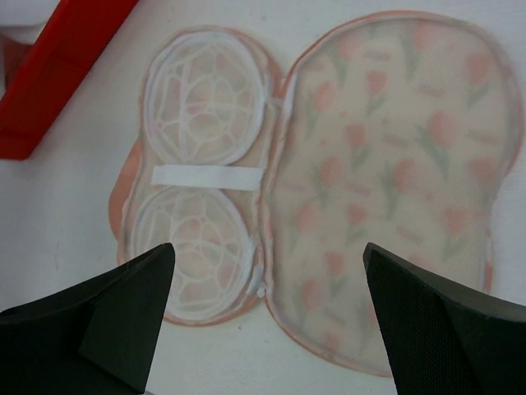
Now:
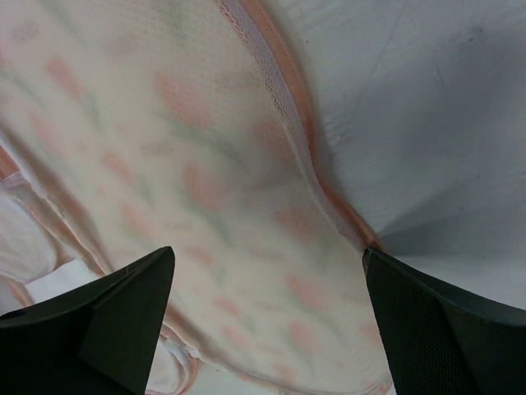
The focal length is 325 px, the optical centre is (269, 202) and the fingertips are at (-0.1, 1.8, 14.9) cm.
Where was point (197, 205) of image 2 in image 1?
[390, 183]
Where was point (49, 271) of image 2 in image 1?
[218, 164]
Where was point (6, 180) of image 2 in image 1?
[273, 98]
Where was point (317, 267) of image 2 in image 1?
[444, 255]
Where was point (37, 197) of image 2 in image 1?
[277, 119]
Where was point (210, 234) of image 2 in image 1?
[380, 203]
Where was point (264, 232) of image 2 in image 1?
[423, 218]
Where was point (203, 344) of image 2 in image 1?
[275, 288]
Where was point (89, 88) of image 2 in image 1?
[387, 95]
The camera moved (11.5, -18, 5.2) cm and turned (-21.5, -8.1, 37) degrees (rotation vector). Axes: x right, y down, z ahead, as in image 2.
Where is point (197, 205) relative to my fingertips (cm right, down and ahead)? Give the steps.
Match in image 1: (390, 183)
Lens distortion: small
Without the rotation = (390, 183) rotated by (21.5, 8.1, -37) degrees = (377, -51)
Shift in y = -51 - 205 = -256 px
Pixels from centre = -51 - 202 = -253 px
Depth = (focal length * move down - pixels from centre * move ahead) / shift = (325 * (-18) - (-253) * 5.2) / (-256) = (-5850 - (-1315.6)) / (-256) = -4534.4 / (-256) = 17.7 cm
Right of the camera = (x - centre x) * depth / focal length = (197 - 269) * 17.7 / 325 = -3.9 cm
Down from the camera = (y - centre y) * depth / focal length = (205 - 202) * 17.7 / 325 = 0.2 cm
Offset = (right, down, depth) - fingertips = (-3.9, 0.2, 17.7) - (-0.1, 1.8, 14.9) = (-3.8, -1.6, 2.8) cm
Between the fingers? no
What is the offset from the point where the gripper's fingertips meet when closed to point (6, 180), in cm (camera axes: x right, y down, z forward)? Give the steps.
Match in image 1: (273, 98)
Lens distortion: small
Without the rotation = (273, 98) rotated by (21.5, 8.1, -37) degrees = (201, -44)
Shift in y = -44 - 180 = -224 px
Pixels from centre = -44 - 202 = -246 px
Depth = (focal length * move down - pixels from centre * move ahead) / shift = (325 * (-18) - (-246) * 5.2) / (-224) = (-5850 - (-1279.2)) / (-224) = -4570.8 / (-224) = 20.4 cm
Right of the camera ≈ -16.8 cm
Down from the camera ≈ -1.4 cm
Offset = (right, down, depth) - fingertips = (-16.8, -1.4, 20.4) - (-0.1, 1.8, 14.9) = (-16.7, -3.2, 5.5) cm
Between the fingers? no
